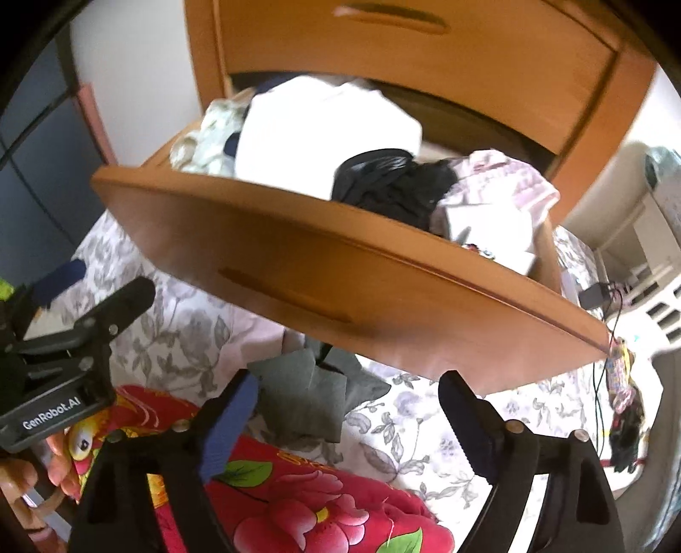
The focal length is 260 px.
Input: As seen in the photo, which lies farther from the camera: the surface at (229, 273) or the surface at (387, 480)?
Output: I think the surface at (387, 480).
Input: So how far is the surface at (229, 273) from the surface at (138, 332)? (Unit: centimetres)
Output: About 31.6 cm, straight-line.
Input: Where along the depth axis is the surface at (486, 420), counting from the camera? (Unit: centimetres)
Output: Roughly 6.9 cm from the viewpoint.
